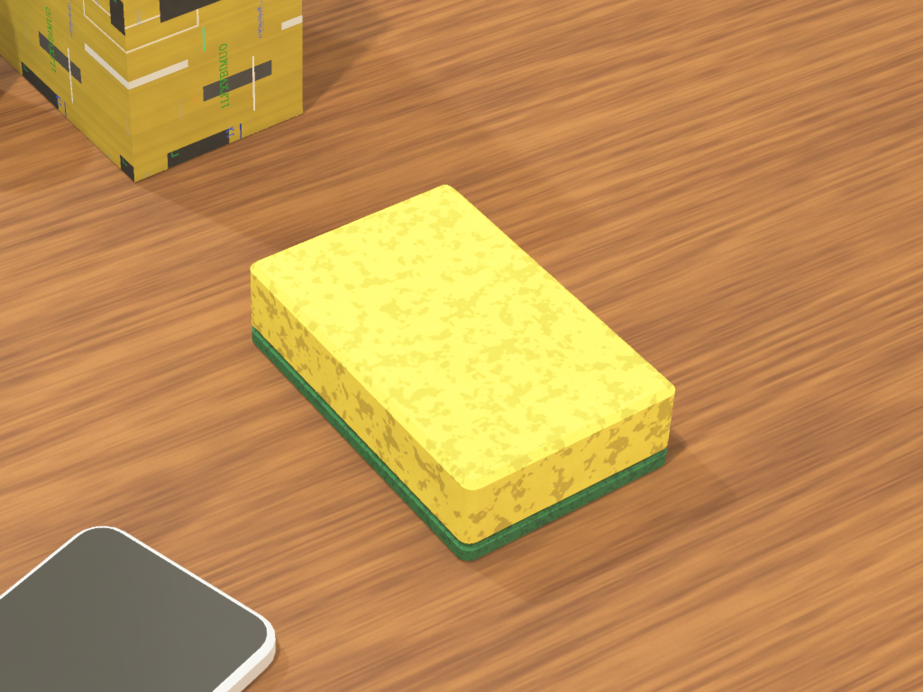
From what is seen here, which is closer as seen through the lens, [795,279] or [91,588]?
[91,588]

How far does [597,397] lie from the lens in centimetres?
67.9

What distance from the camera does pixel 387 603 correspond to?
0.660 m

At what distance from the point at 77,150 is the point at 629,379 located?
0.736 ft

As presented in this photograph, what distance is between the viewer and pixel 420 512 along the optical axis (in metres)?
0.681

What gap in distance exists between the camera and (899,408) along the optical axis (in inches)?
28.58

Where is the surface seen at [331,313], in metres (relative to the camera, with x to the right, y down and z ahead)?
(-0.038, -0.010, 0.701)

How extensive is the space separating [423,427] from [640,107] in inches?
8.28

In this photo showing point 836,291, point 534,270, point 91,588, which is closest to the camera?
point 91,588

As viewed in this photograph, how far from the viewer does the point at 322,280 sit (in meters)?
0.712

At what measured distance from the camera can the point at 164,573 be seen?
25.73 inches

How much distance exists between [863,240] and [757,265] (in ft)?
0.126

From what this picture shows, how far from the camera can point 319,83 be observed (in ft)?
2.748

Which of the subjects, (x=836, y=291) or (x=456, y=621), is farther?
(x=836, y=291)

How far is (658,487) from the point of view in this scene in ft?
2.287

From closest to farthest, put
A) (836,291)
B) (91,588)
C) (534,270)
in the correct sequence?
(91,588) < (534,270) < (836,291)

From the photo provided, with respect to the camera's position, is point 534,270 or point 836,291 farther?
point 836,291

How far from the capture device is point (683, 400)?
0.725 metres

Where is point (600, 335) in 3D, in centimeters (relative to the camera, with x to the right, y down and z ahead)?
(4.0, -0.3, 69.8)

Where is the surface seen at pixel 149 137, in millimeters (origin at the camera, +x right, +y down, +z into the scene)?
(-101, -68, 784)

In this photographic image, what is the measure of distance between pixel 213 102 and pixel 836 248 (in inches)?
8.21

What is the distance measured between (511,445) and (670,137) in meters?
0.196

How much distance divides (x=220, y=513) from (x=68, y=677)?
0.077m
